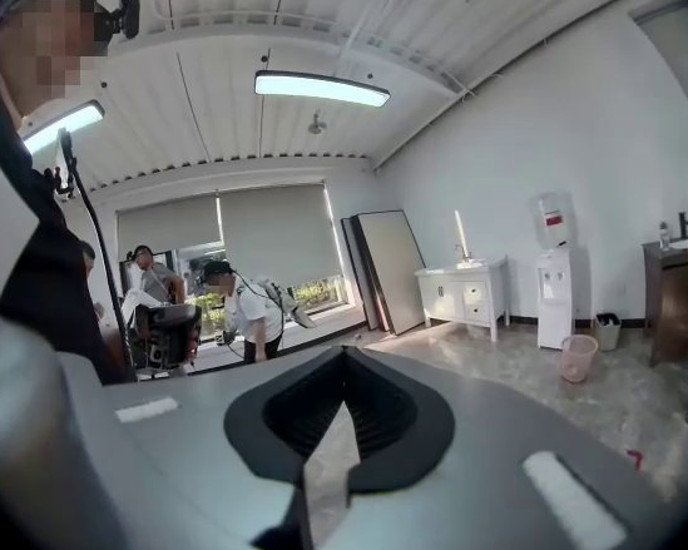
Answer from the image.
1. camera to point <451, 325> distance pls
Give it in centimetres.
Roughly 243 cm
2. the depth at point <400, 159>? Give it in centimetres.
Roughly 284 cm
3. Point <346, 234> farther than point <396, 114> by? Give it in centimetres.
Roughly 101 cm
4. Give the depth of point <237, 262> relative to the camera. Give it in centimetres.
Roughly 268 cm
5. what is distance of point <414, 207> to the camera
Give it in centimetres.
Roughly 290 cm
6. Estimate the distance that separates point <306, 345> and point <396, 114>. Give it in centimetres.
Roughly 361 cm
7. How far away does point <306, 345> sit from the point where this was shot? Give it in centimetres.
Roughly 283 cm
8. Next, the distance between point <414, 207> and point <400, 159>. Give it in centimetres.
Roughly 89 cm
